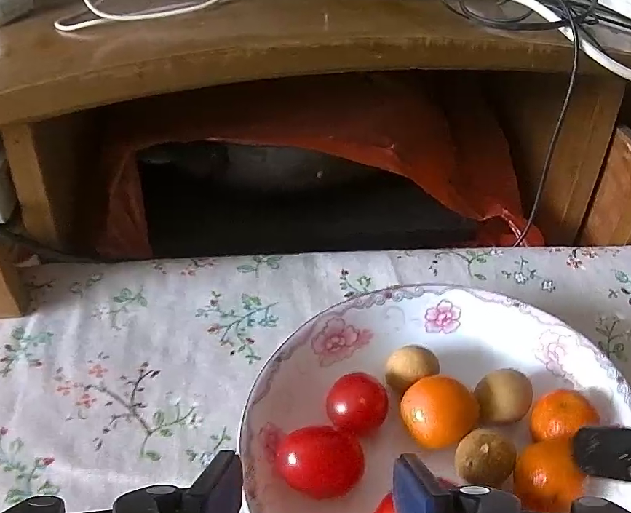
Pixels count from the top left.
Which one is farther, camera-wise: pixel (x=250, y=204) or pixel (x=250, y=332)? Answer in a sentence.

Out of pixel (x=250, y=204) and pixel (x=250, y=332), the one further from the camera is pixel (x=250, y=204).

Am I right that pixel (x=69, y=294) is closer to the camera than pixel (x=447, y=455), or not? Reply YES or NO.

NO

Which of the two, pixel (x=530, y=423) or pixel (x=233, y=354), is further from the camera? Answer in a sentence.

Ranking pixel (x=530, y=423) and pixel (x=233, y=354) by depth, the farther comes out as pixel (x=233, y=354).

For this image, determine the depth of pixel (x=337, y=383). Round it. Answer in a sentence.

In camera coordinates, pixel (x=337, y=383) has a depth of 24 cm.

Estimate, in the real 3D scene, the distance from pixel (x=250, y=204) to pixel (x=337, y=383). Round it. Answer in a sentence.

Pixel (x=250, y=204) and pixel (x=337, y=383) are 22 cm apart.

